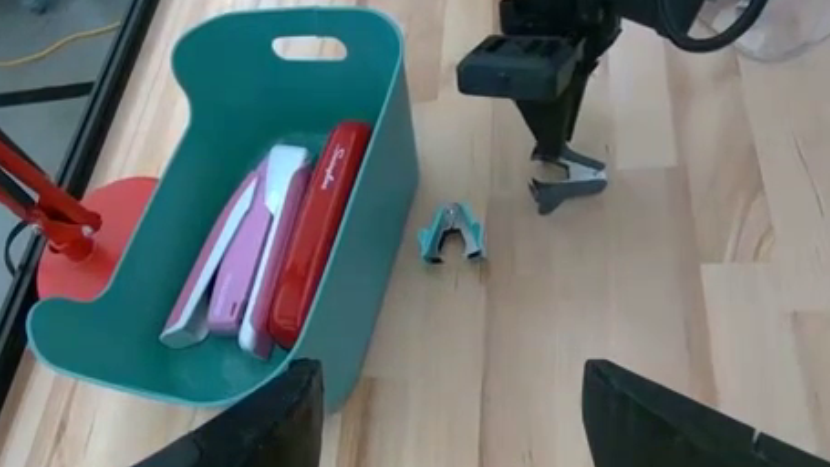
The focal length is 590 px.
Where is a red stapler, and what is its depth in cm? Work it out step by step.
Location: (316, 228)
Endpoints: (276, 341), (352, 120)
Size in the image = √((352 - 276)² + (341 - 120)²) = 234 px
Physical size ≈ 16.5 cm
Depth = focal length · physical size / size in the image = 590 · 16.5 / 234 = 41.6 cm
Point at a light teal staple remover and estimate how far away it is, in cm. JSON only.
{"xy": [453, 236], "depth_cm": 43.4}
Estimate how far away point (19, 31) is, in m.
2.375
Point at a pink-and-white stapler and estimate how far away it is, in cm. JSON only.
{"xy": [245, 247], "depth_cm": 43.3}
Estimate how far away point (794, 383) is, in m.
0.337
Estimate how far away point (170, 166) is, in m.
0.432
